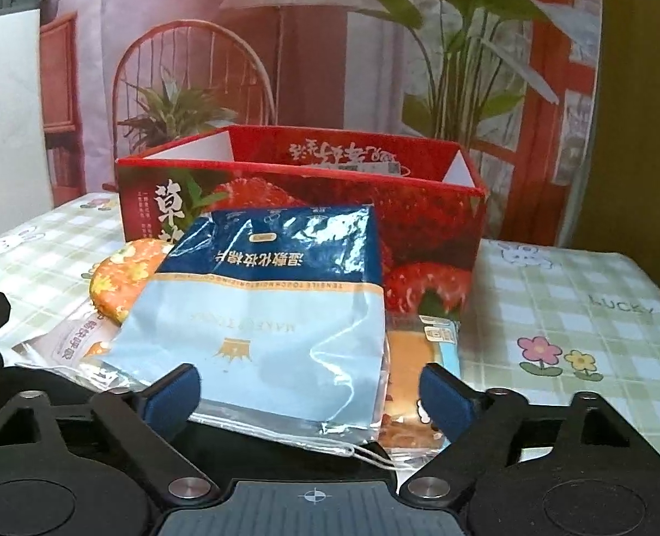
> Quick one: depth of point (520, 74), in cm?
52.5 cm
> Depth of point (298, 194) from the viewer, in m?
0.295 m
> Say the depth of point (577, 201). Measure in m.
0.570 m
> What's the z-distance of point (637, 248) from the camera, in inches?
22.2 in
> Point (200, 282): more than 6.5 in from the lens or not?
Yep
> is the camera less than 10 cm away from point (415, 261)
Nope
